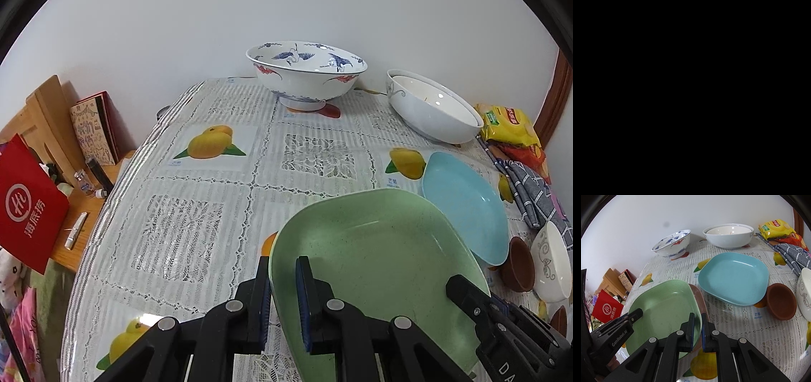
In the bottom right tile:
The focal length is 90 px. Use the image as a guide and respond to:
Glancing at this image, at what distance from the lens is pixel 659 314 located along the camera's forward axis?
6.28 inches

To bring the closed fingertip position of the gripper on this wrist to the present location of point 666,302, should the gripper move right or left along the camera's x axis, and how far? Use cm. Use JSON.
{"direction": "left", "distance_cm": 6.4}

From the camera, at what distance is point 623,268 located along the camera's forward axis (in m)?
0.518

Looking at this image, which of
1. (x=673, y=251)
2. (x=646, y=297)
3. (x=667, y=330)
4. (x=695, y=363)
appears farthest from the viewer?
(x=673, y=251)

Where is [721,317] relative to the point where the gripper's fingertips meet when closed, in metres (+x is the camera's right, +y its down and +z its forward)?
(0.040, 0.007, 0.019)

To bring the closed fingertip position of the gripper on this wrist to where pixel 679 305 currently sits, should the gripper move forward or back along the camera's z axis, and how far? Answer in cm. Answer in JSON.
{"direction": "forward", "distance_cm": 2.5}

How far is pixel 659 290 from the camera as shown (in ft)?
0.546

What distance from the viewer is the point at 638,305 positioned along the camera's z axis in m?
0.158

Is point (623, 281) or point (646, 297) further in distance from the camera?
point (623, 281)

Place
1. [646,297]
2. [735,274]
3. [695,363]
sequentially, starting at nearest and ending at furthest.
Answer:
[695,363], [646,297], [735,274]

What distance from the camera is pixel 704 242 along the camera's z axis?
0.361m

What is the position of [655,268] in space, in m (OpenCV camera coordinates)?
(-0.182, -0.106, 0.342)

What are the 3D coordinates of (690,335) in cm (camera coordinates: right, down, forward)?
(-0.6, 3.9, 7.4)

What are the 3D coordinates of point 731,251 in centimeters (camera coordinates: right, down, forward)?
(10.9, -13.6, 25.3)

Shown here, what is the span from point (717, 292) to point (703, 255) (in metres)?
0.173

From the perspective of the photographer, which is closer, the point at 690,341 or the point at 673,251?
the point at 690,341

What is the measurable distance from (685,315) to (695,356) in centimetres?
7.4

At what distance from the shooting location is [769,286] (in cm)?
11.9

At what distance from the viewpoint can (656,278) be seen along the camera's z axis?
0.286 meters

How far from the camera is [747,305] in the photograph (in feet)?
0.407

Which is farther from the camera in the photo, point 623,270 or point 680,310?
point 623,270

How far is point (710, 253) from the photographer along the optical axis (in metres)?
0.281

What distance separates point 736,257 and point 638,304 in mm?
259

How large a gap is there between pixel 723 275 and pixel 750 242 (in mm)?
235

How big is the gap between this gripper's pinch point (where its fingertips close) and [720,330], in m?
0.044

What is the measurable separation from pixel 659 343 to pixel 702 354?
8.9 cm

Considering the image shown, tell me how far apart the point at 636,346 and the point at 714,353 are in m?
0.134
